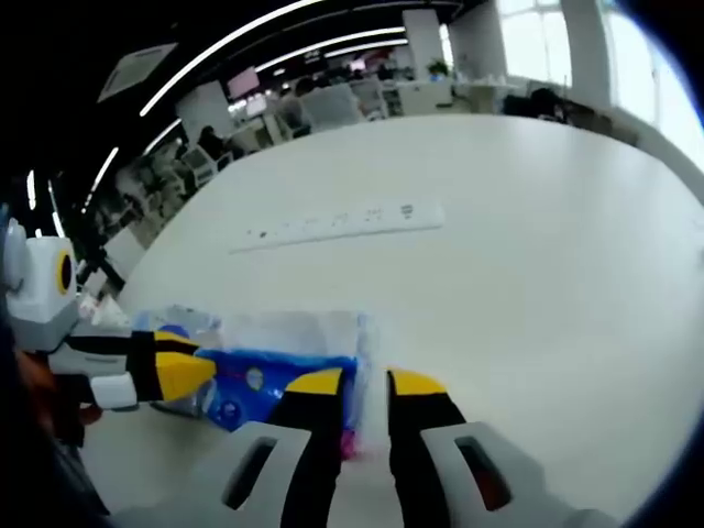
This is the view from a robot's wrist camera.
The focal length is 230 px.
I need to know: is the spot at (184, 267) nearer the camera than the spot at (499, 336) is? (Y/N) Answer: N.
What's the camera depth reading for the spot at (361, 228)? Answer: Depth: 0.269 m.
I need to know which is nearer the camera, the spot at (365, 414) or the spot at (386, 72). Answer: The spot at (365, 414) is nearer.
Could you estimate how far the spot at (470, 394) is from the camera? Answer: Depth: 0.127 m.
